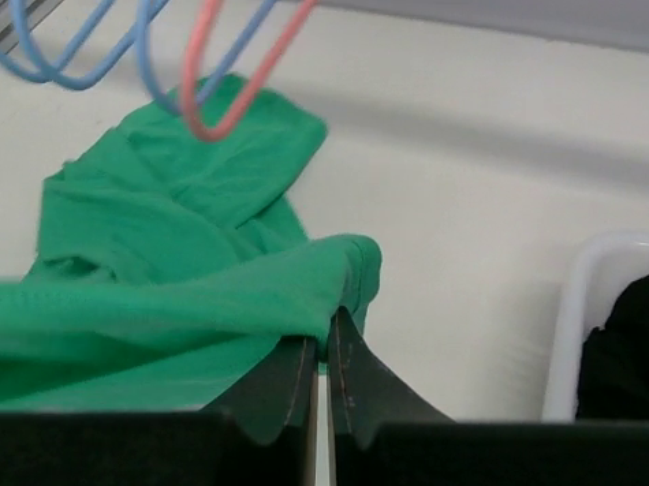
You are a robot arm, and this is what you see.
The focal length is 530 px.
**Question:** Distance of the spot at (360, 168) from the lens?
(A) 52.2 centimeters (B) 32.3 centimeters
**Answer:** A

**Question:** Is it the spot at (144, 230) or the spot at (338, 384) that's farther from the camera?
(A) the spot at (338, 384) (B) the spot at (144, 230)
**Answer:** B

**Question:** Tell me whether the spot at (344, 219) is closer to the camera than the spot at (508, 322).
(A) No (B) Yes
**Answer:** A

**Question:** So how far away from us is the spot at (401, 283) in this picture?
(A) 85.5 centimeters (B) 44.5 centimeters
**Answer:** B

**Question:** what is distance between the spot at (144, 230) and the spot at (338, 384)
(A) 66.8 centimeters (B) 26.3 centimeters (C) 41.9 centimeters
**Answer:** C

